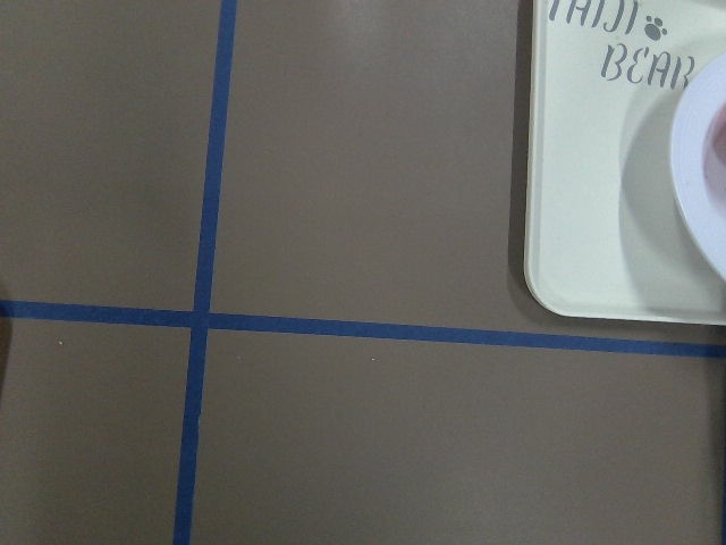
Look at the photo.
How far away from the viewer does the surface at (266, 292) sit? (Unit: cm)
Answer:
34.0 centimeters
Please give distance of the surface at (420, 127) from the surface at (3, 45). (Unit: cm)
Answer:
26.7 centimeters
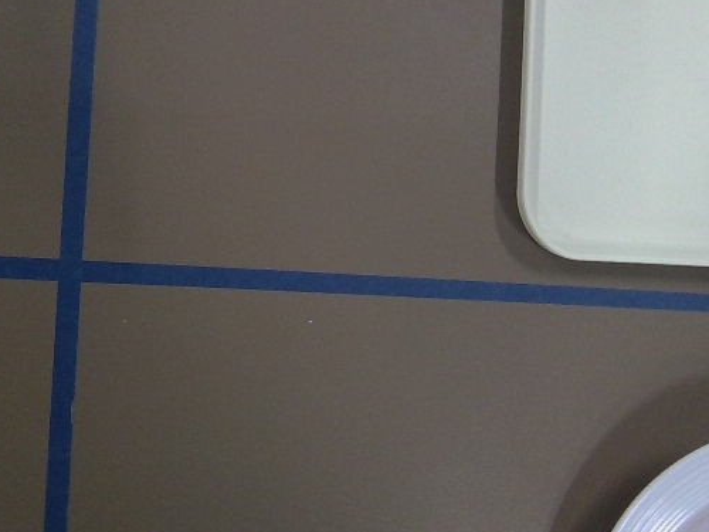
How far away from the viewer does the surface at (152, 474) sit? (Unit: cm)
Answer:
30.3 centimeters
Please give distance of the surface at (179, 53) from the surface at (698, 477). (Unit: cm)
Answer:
32.9 centimeters
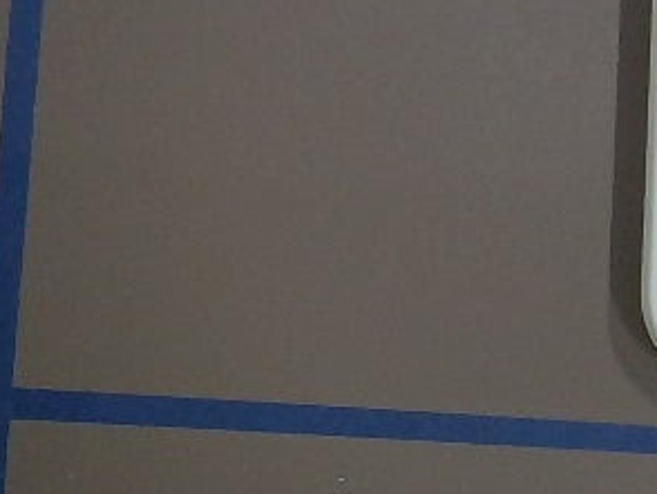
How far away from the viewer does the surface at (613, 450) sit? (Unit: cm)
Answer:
35.9 centimeters
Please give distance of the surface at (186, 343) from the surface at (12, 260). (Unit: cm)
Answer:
6.1 centimeters
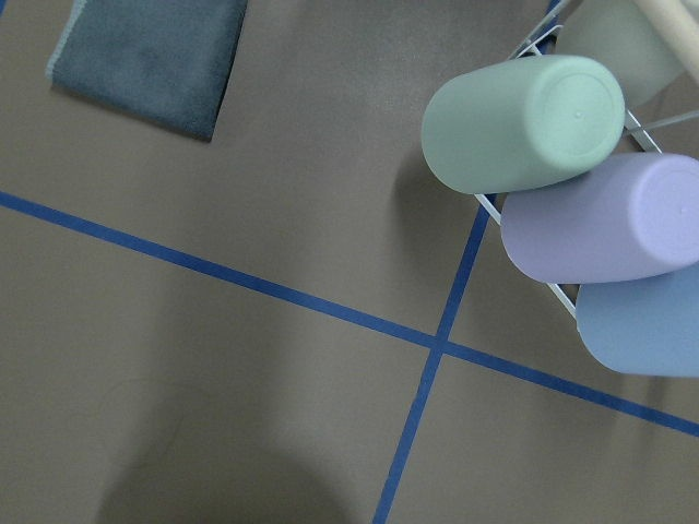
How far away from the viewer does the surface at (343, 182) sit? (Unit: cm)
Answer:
38.4 centimeters
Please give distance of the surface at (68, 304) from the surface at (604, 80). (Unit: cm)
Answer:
37.5 centimeters
